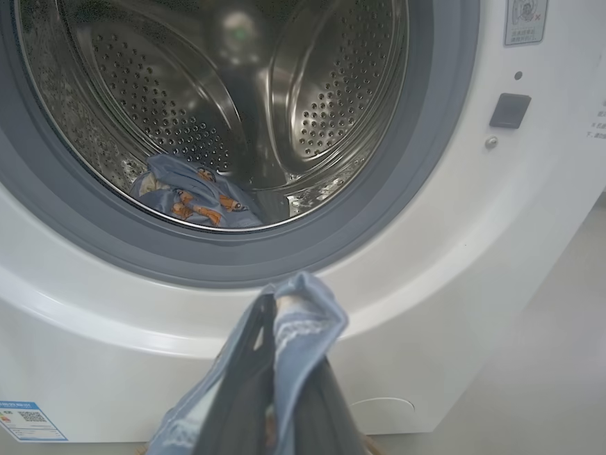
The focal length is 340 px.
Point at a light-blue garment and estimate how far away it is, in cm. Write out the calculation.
Location: (178, 188)
Edge pixels: (139, 176), (255, 212)
Size in pixels = √((255 - 139)² + (212 - 176)²) = 121 px
Real size ≈ 16.8 cm
Distance from the camera = focal length · real size / size in pixels = 340 · 16.8 / 121 = 47.2 cm
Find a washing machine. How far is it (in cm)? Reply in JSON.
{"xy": [416, 124], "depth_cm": 22.7}
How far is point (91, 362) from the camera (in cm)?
33.0
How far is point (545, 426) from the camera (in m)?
0.513
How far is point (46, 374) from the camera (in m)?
0.339
